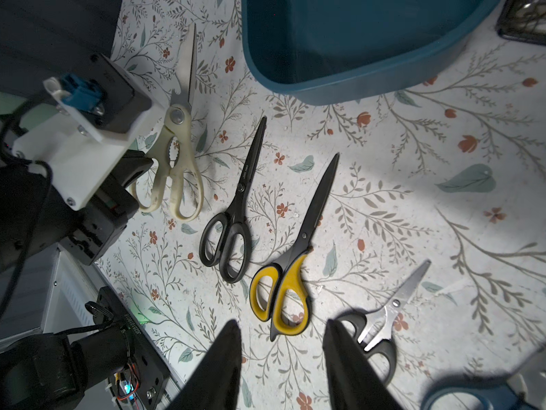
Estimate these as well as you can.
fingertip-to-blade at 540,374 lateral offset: 6.2 inches to the right
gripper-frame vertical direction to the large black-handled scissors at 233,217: down
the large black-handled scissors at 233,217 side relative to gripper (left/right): left
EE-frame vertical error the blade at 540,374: 2.6 inches down
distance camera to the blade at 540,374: 5.6 inches
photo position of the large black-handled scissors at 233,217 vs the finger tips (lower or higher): higher
